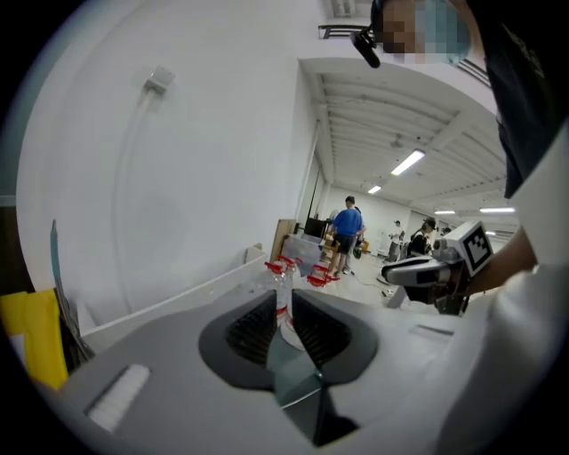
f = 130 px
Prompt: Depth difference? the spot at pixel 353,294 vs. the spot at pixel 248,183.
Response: 4.0 feet.

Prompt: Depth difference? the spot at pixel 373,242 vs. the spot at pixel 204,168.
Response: 14.5 feet.

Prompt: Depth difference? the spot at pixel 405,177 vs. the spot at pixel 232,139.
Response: 7.4 feet.

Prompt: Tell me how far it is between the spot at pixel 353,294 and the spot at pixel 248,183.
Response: 7.8 feet.

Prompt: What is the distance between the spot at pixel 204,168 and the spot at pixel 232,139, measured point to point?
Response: 0.8 feet.

